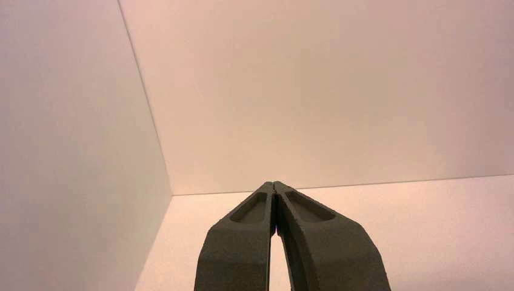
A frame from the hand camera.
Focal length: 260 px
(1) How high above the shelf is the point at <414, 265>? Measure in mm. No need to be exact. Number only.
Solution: 0
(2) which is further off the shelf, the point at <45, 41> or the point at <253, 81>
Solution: point at <45, 41>
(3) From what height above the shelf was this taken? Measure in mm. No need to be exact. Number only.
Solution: 492
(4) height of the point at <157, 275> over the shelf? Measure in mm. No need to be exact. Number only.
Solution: 0
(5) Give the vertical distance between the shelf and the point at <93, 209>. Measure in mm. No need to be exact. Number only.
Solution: 201
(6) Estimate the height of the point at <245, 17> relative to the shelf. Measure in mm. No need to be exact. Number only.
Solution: 439
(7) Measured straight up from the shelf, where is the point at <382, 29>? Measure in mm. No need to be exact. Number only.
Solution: 397
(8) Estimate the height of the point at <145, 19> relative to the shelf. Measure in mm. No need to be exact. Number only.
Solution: 451
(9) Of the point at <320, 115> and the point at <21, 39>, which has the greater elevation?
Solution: point at <21, 39>
